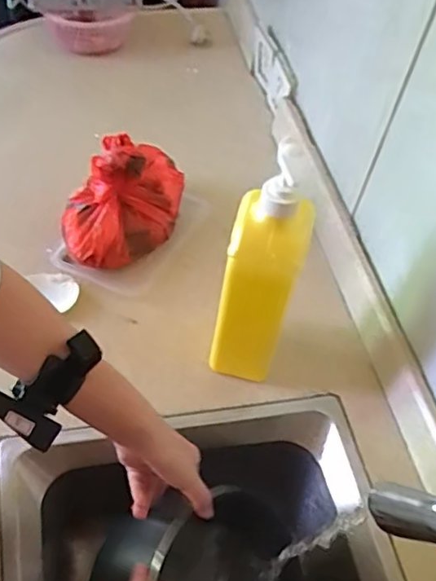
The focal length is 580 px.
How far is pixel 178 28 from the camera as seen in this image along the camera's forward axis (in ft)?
3.775

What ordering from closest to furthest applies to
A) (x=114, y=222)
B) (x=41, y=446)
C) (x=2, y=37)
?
1. (x=41, y=446)
2. (x=114, y=222)
3. (x=2, y=37)

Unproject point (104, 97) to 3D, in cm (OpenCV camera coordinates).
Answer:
(-20.2, -33.0, 109.9)

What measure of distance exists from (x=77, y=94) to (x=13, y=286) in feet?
2.459

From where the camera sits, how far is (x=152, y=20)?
45.95 inches

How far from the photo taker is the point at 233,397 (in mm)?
685

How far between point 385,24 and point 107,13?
48.9 cm

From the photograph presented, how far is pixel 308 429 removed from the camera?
67.9 centimetres

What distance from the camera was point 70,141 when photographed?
114.6 cm

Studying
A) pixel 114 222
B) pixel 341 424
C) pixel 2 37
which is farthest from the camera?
pixel 2 37

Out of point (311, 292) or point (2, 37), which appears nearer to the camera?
point (311, 292)

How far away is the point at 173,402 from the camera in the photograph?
2.238 feet

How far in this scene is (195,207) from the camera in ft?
2.840

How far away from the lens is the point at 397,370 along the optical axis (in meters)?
0.687

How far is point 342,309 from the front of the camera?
0.783m

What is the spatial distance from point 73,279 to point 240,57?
561mm

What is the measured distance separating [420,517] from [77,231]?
0.566 m

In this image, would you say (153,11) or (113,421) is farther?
(153,11)

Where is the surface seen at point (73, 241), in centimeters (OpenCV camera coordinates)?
(-18.3, -5.8, 75.0)

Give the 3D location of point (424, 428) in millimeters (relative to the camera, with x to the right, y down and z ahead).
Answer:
(228, 155, 648)

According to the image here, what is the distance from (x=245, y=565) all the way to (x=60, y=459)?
0.814 ft

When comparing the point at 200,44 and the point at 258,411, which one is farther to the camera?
the point at 200,44

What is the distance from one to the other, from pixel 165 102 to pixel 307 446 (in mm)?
690
